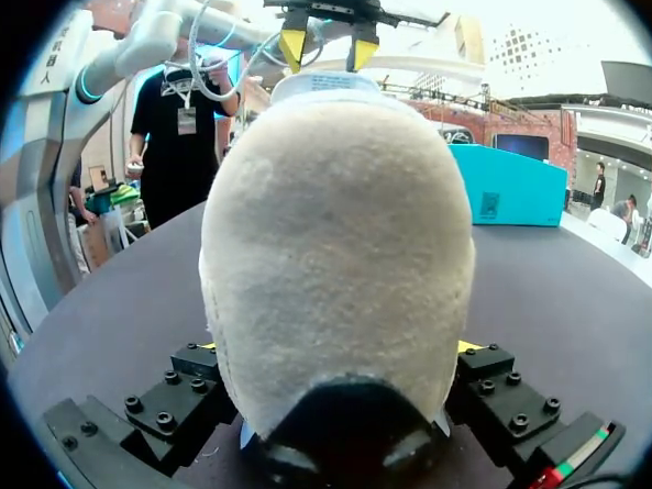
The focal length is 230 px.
(1) From the camera's point of view, is the spot at pixel (507,93) or the spot at pixel (527,257) farther away?
Solution: the spot at pixel (507,93)
(2) Determine whether the spot at pixel (187,356) or the spot at pixel (395,192) is closer to the camera.
Solution: the spot at pixel (395,192)
(3) the depth at the spot at pixel (488,132)?
Solution: 404.1 cm
(4) How far back from the lens is the spot at pixel (405,88)?
Solution: 374.3 cm
(5) Tell me how far into the scene the spot at pixel (525,306) sits, measured from the camera.
Solution: 14.2 cm
